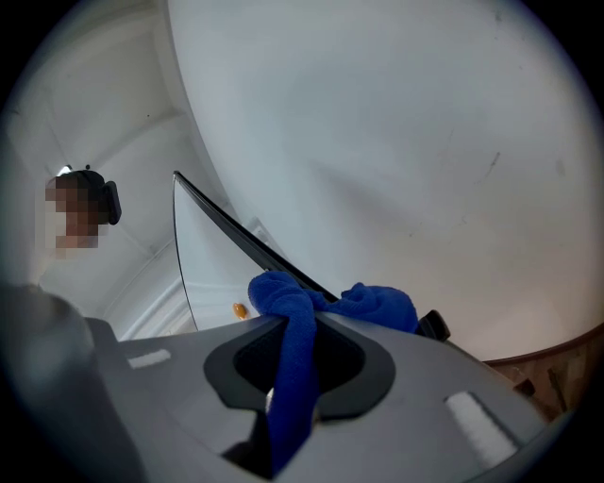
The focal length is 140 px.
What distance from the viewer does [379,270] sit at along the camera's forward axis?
0.565 metres

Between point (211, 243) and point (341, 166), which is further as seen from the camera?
point (341, 166)

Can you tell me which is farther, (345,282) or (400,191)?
(345,282)

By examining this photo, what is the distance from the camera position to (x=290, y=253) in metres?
1.205

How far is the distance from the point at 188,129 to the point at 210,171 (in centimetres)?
60.5

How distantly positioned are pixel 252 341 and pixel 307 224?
0.687 metres

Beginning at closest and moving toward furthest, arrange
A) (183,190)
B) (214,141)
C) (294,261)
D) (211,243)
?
1. (211,243)
2. (183,190)
3. (214,141)
4. (294,261)

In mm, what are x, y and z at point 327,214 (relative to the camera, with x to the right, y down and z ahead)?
(102, -111, 579)

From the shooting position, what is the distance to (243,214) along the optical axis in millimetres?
1408

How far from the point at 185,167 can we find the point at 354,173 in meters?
2.046

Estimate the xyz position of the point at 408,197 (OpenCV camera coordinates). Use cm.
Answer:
(28.0, -11.6, 31.9)

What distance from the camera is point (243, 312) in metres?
0.193

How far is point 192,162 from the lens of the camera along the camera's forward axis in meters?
1.431

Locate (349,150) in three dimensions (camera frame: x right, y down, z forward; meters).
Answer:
(0.131, -0.252, 0.346)

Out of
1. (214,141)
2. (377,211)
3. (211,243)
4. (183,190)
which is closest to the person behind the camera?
(211,243)

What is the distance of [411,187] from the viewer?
0.972 feet

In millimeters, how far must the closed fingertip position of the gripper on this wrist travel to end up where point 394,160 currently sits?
386

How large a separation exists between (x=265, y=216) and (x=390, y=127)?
929mm

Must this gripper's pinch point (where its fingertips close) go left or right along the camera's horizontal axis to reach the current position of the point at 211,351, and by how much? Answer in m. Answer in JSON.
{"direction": "left", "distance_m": 0.033}

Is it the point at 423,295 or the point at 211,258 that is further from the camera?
the point at 423,295

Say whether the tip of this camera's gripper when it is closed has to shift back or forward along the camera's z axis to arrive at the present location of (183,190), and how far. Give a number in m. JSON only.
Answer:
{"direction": "forward", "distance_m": 0.179}

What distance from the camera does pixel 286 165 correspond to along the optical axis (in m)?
0.547

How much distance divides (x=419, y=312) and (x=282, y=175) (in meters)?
0.914

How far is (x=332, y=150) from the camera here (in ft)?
1.240

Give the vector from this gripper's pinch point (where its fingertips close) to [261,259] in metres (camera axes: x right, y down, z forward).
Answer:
(-0.037, -0.033, 0.044)

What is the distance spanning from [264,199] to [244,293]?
0.788 meters

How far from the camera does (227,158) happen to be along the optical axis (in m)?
0.831
